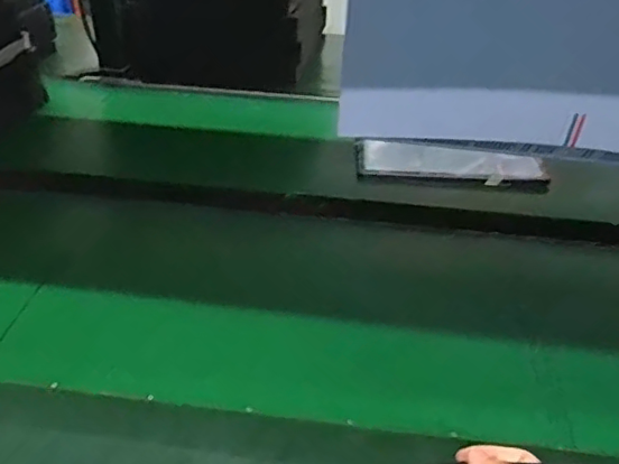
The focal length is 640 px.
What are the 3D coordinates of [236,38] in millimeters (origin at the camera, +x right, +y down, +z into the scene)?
(-123, -325, 1071)

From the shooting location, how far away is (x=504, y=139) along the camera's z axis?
0.691m

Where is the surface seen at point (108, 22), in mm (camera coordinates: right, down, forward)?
(-331, -344, 1050)

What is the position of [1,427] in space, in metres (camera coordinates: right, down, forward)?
(-0.236, 0.150, 0.489)

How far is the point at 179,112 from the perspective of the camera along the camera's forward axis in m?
0.994

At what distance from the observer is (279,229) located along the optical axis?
78.6cm

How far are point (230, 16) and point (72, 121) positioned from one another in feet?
1.022

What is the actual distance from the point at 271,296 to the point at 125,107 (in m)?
0.422

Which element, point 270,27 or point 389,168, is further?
point 270,27

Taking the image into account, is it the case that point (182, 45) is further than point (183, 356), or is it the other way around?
point (182, 45)

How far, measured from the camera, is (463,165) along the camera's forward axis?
882mm

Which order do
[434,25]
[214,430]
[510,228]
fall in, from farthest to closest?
[510,228] → [434,25] → [214,430]

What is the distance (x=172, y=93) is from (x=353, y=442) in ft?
2.363

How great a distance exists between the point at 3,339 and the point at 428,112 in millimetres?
479

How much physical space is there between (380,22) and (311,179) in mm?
274

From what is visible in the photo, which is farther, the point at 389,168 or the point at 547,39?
the point at 389,168

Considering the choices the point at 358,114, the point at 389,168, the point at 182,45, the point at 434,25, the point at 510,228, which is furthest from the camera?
the point at 182,45

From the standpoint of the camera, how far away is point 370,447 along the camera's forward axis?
48.9cm

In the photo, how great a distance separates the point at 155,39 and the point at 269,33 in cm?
19.3

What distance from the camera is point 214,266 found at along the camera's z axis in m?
0.783

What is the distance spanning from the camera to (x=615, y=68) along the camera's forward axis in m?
0.636

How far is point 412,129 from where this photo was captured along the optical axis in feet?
2.310

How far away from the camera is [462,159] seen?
88.8 cm
